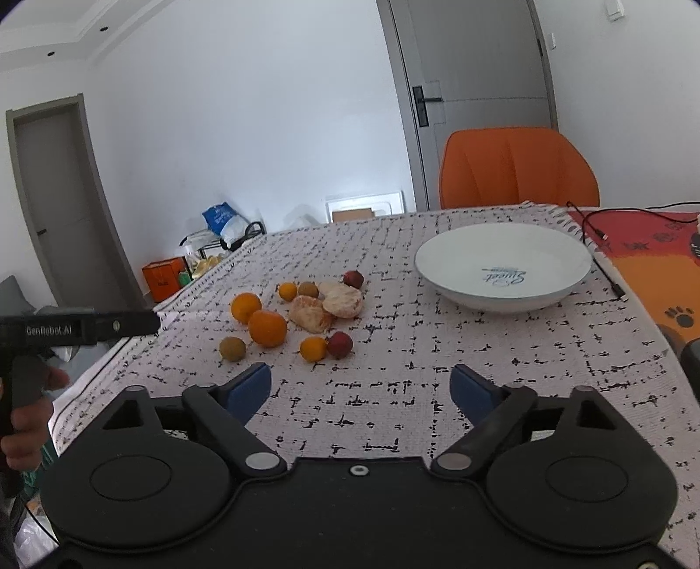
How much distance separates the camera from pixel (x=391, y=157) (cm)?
Around 174.6 cm
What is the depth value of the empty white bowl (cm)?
Around 37.4 cm
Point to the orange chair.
(x=516, y=169)
